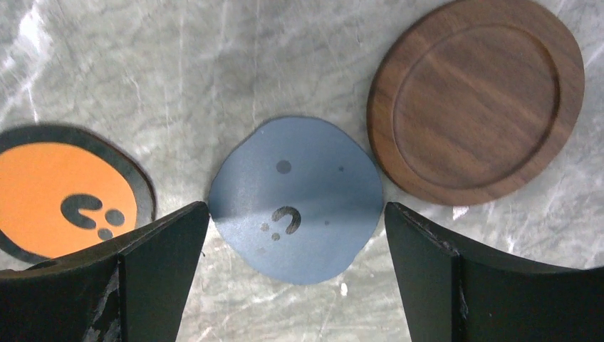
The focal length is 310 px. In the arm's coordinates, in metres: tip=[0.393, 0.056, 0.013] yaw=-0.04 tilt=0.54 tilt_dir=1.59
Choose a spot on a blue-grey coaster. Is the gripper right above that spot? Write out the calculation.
Blue-grey coaster: pixel (296, 203)
Spot straight below the gripper: (296, 206)
Gap right in the image ≈ 0.000 m
Gap up in the image ≈ 0.002 m
Image right, in the arm's axes = (cos(yaw), sin(yaw)) = (cos(-0.04), sin(-0.04)) = (0.999, -0.040)
Image up, in the arm's axes = (-sin(yaw), cos(yaw)) = (0.040, 0.999)
Move = gap right × image right + gap up × image up = 0.000 × (0.999, -0.040) + 0.002 × (0.040, 0.999) = (0.000, 0.002) m
Target = tip + move = (0.393, 0.056) + (0.000, 0.002) = (0.393, 0.058) m
Distance to move = √(0.000² + 0.002²) = 0.002 m
Lined up (within 0.02 m)? 0.002 < 0.02, so yes
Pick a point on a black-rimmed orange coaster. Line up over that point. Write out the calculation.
Black-rimmed orange coaster: pixel (78, 199)
Spot straight below the gripper: (296, 206)
Gap right in the image ≈ -0.107 m
Gap up in the image ≈ 0.004 m
Image right, in the arm's axes = (cos(yaw), sin(yaw)) = (cos(-0.04), sin(-0.04)) = (0.999, -0.040)
Image up, in the arm's axes = (-sin(yaw), cos(yaw)) = (0.040, 0.999)
Move = gap right × image right + gap up × image up = -0.107 × (0.999, -0.040) + 0.004 × (0.040, 0.999) = (-0.107, 0.008) m
Target = tip + move = (0.393, 0.056) + (-0.107, 0.008) = (0.286, 0.064) m
Distance to move = √((-0.107)² + 0.008²) = 0.107 m
Already lined up (within 0.02 m)? 0.107 ≥ 0.02, so no
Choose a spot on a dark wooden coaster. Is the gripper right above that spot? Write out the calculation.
Dark wooden coaster: pixel (478, 85)
Spot straight below the gripper: (296, 206)
Gap right in the image ≈ 0.078 m
Gap up in the image ≈ 0.058 m
Image right, in the arm's axes = (cos(yaw), sin(yaw)) = (cos(-0.04), sin(-0.04)) = (0.999, -0.040)
Image up, in the arm's axes = (-sin(yaw), cos(yaw)) = (0.040, 0.999)
Move = gap right × image right + gap up × image up = 0.078 × (0.999, -0.040) + 0.058 × (0.040, 0.999) = (0.080, 0.055) m
Target = tip + move = (0.393, 0.056) + (0.080, 0.055) = (0.473, 0.111) m
Distance to move = √(0.080² + 0.055²) = 0.097 m
Lined up (within 0.02 m)? 0.097 ≥ 0.02, so no
